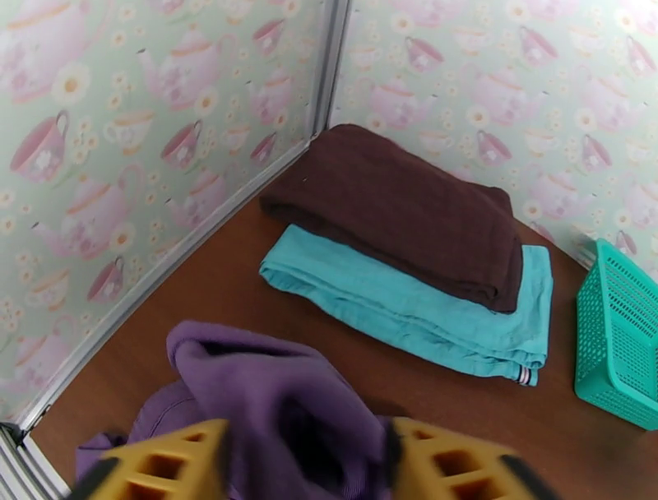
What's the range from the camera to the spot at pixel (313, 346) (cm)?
35.6 cm
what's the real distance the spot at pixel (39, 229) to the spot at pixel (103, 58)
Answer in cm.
16.7 cm
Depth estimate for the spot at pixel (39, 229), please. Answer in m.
0.242 m
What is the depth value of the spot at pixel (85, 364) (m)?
0.299 m
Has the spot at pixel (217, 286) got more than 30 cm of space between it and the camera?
yes
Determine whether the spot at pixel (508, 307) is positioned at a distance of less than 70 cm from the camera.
yes
